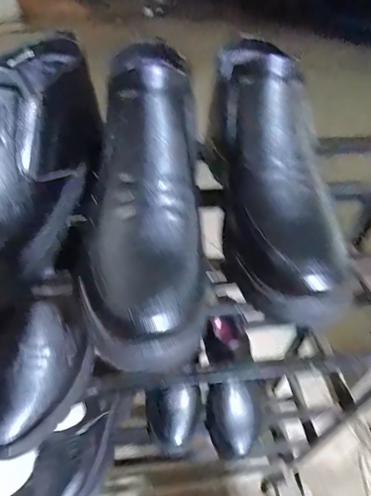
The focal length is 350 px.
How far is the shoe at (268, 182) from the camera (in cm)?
30.1
